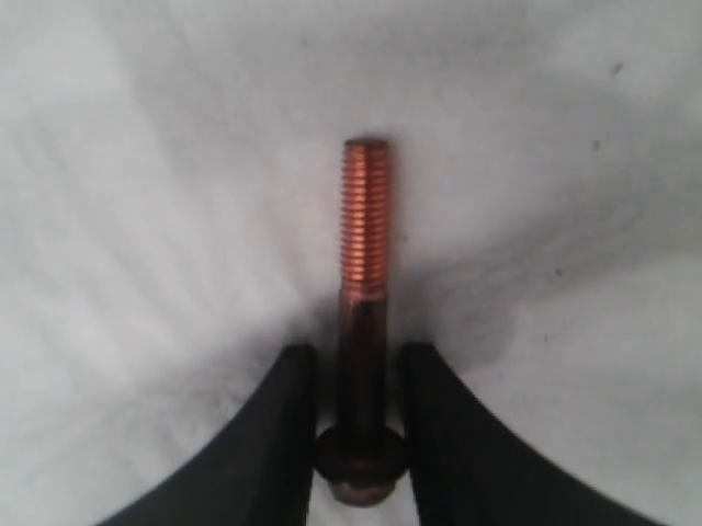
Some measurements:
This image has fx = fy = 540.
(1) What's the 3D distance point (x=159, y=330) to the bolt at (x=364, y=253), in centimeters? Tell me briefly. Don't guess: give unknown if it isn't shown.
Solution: Looks like 4.7 centimeters.
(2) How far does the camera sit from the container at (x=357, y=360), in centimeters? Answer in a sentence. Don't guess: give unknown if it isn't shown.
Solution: unknown
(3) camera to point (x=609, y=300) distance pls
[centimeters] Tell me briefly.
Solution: 11.7 centimeters or so.
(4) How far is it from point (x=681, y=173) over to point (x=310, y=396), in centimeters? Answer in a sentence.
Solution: They're about 8.5 centimeters apart.
